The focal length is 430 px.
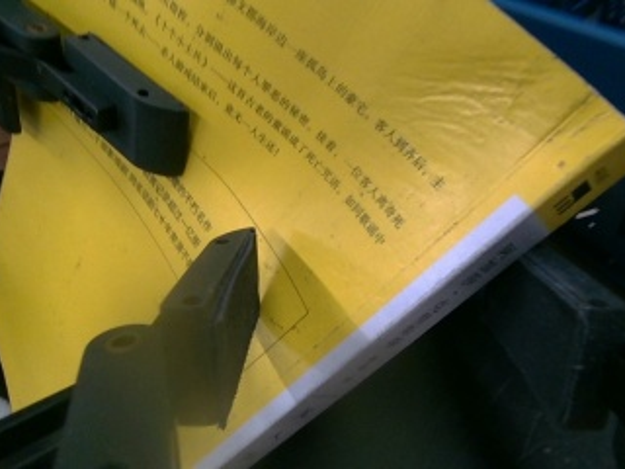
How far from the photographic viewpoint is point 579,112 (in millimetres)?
75

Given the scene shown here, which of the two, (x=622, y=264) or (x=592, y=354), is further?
(x=622, y=264)

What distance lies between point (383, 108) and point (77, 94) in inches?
3.25

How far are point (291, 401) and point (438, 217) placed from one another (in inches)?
2.18

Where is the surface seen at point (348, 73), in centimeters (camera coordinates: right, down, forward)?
(0.8, -3.7, 9.7)

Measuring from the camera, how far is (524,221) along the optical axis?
78mm

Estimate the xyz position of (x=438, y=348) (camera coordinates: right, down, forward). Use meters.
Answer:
(0.047, 0.042, 0.155)

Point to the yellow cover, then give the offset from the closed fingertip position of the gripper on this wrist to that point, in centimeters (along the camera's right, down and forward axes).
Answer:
(333,126), offset (-1.0, -3.2, -1.2)

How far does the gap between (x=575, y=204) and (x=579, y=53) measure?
0.252 feet

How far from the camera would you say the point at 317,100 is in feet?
0.331

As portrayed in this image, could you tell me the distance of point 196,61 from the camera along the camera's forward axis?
0.368 ft

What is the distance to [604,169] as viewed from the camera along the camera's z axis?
7.4 centimetres

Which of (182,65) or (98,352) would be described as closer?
(98,352)

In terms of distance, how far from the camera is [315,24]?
0.330 feet

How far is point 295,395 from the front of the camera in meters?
0.101

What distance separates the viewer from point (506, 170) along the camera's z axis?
3.20 inches

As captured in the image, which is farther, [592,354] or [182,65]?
[182,65]

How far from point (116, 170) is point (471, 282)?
0.380ft
